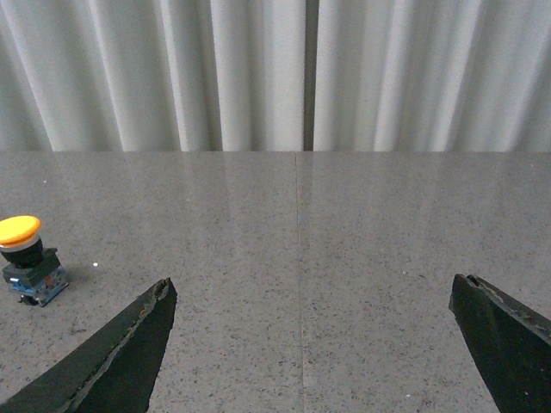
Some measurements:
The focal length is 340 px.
- From the wrist camera, does the yellow button show up left or right of the gripper?
- To line up with the yellow button, the gripper must shift left.
- Tell me the distance from the viewpoint to the yellow button. Answer in cm.
- In this image, the depth of the yellow button is roughly 29.0 centimetres.
